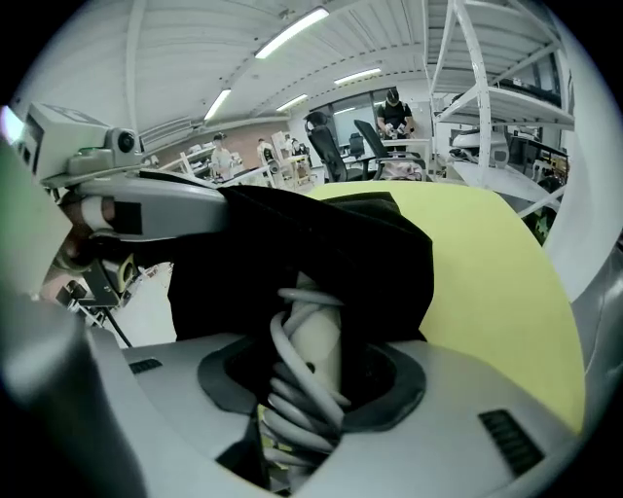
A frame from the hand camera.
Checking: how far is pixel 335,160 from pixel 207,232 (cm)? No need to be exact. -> 155
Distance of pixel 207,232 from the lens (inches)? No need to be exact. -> 3
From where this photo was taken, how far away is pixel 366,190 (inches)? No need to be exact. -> 16
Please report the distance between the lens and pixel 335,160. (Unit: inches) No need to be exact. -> 52
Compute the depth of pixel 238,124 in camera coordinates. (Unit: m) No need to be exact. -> 3.62
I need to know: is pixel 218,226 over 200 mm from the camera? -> Nope.
